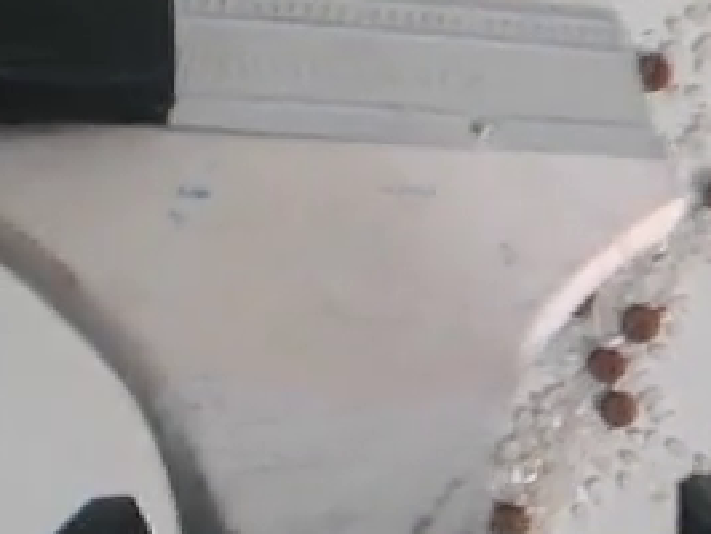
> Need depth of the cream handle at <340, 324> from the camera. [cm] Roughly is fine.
It's roughly 13 cm from the lens.
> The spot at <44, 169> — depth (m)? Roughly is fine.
The camera is 0.13 m from the spot at <44, 169>.
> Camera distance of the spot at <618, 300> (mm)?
Roughly 269 mm.
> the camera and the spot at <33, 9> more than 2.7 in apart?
yes
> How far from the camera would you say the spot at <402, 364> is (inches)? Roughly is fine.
5 in from the camera.
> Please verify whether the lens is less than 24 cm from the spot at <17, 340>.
no
